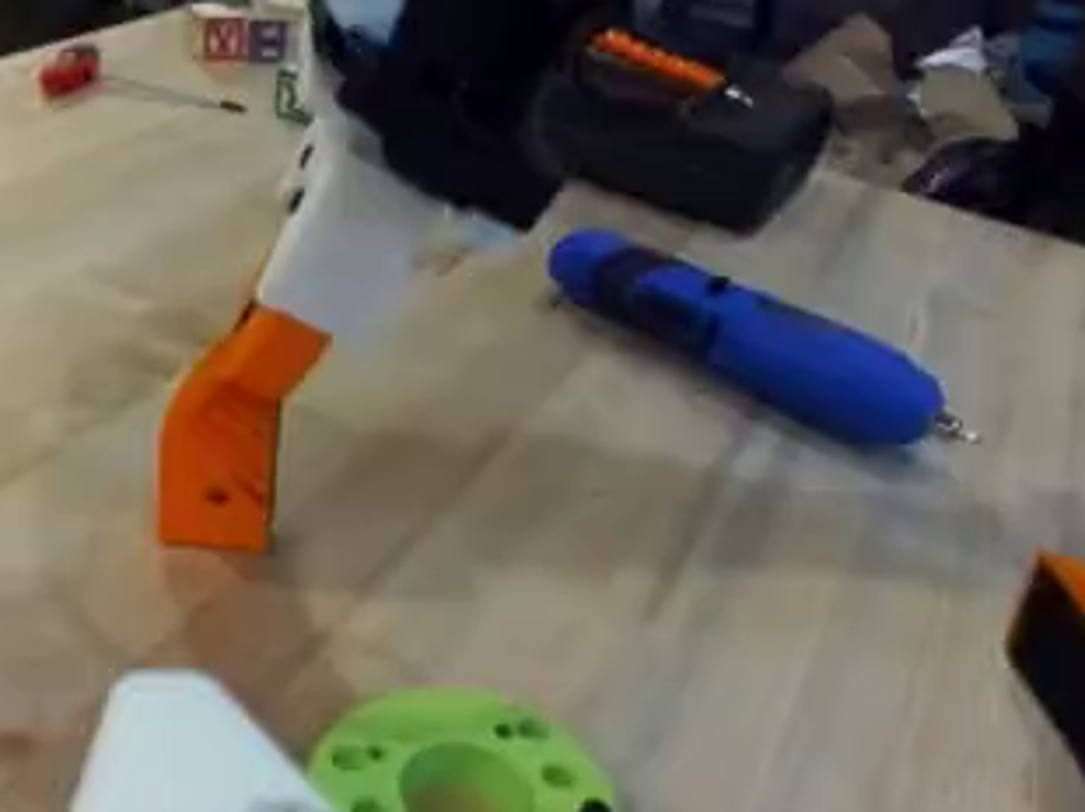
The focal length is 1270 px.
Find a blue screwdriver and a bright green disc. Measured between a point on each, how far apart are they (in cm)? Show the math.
Blue screwdriver: pixel (813, 369), depth ~ 59.4 cm
Bright green disc: pixel (456, 775), depth ~ 37.7 cm
Gap across the image ~ 22.5 cm
Depth gap = 59.4 - 37.7 = 21.7 cm
Straight-line distance = sqrt(gap across the image**2 + depth gap**2) = sqrt(22.5**2 + 21.7**2) = 31.3 cm
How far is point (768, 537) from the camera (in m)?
0.528
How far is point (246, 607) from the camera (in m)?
0.438
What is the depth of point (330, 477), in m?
0.509
